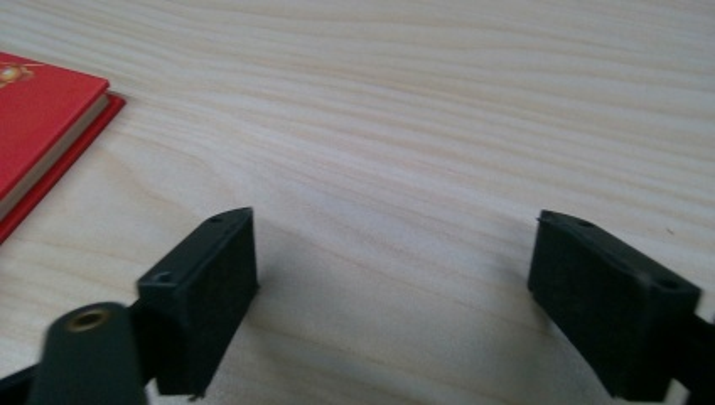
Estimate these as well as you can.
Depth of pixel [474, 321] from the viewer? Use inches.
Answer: 3.8 inches
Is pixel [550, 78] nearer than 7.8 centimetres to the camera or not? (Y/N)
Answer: N
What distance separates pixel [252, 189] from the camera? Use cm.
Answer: 11.8 centimetres
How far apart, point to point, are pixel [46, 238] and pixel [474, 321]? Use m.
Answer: 0.127 metres
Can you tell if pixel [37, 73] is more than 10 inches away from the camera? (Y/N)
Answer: N
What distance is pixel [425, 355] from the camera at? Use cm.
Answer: 9.3 centimetres
